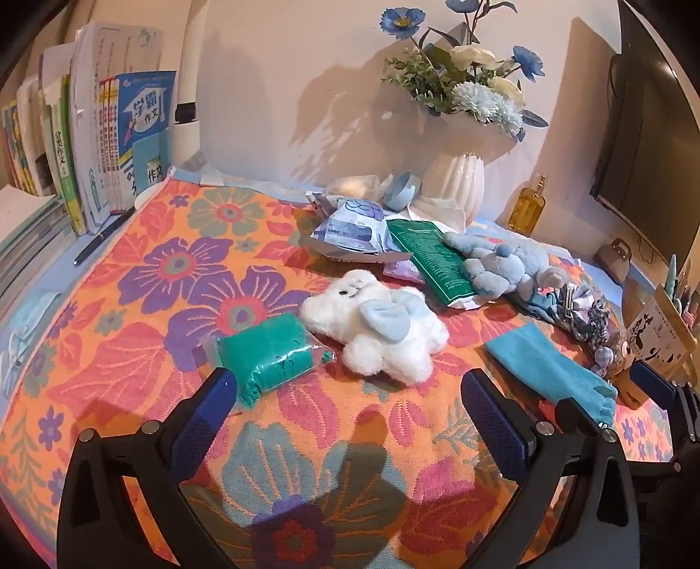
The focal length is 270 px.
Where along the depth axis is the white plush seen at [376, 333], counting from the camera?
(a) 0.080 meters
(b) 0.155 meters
(b) 0.155 meters
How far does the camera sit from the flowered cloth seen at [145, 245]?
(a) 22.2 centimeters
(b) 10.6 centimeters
(a) 22.2 centimeters
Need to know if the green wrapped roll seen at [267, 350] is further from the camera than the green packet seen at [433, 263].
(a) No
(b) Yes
(a) No
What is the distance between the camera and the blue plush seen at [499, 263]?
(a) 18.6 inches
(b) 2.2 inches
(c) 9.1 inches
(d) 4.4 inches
(c) 9.1 inches
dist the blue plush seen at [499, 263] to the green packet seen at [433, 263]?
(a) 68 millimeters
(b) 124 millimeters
(a) 68 millimeters
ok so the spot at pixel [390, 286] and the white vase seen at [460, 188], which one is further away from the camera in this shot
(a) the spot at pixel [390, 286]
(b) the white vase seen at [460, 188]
(b) the white vase seen at [460, 188]
